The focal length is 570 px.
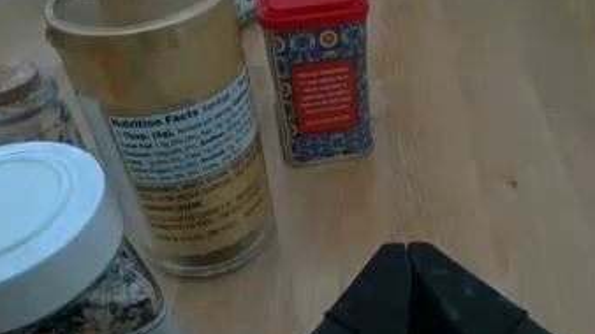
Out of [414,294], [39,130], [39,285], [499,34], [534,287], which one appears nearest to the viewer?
[414,294]

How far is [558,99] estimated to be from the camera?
0.31m

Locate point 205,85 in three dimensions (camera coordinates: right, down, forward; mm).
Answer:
(-29, -26, 185)

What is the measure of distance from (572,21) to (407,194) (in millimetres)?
209

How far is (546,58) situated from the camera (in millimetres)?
342

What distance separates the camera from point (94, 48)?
0.562 ft

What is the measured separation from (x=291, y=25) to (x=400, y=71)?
0.415ft

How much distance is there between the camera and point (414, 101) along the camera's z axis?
0.32 m

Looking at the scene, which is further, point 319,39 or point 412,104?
point 412,104

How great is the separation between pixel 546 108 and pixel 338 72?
0.13 m

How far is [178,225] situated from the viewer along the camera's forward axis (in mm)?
216

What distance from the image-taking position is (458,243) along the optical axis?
23.9 cm

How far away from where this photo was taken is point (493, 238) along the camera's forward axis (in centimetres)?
23.9

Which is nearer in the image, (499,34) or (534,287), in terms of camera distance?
(534,287)

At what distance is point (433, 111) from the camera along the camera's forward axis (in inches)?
12.29

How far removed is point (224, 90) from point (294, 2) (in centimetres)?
7.2

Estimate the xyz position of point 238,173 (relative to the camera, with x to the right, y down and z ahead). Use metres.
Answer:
(-0.021, 0.002, 0.211)

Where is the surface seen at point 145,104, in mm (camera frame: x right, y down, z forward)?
(-46, -19, 181)

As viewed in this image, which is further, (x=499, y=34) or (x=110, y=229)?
(x=499, y=34)

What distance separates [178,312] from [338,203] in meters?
0.09

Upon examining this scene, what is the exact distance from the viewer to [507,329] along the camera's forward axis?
0.07m

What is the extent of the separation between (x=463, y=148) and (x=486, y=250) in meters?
0.07

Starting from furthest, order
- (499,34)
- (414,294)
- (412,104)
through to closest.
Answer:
(499,34) > (412,104) > (414,294)
